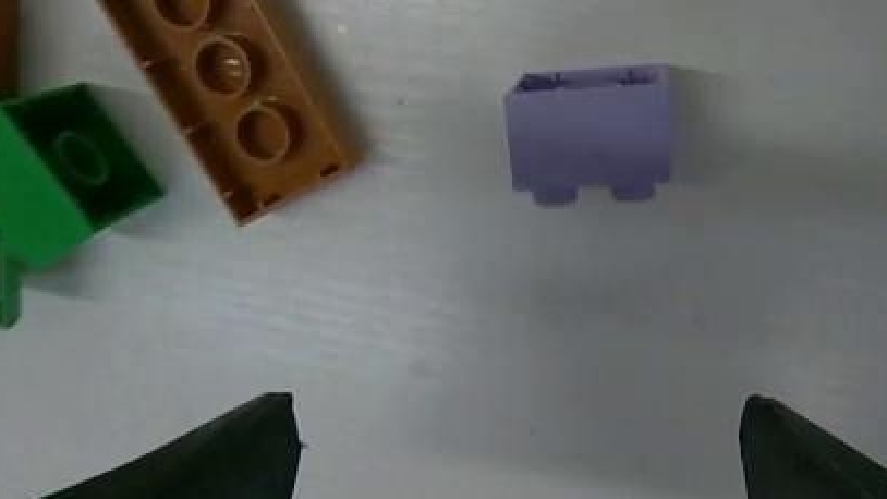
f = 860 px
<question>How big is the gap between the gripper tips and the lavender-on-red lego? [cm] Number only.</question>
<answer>5.7</answer>
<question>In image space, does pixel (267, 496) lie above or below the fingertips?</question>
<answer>below</answer>
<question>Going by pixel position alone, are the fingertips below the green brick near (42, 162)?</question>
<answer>yes</answer>
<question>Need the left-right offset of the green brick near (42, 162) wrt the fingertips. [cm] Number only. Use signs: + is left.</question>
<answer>9.8</answer>
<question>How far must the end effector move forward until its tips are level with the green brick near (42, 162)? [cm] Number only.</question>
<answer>5.3</answer>
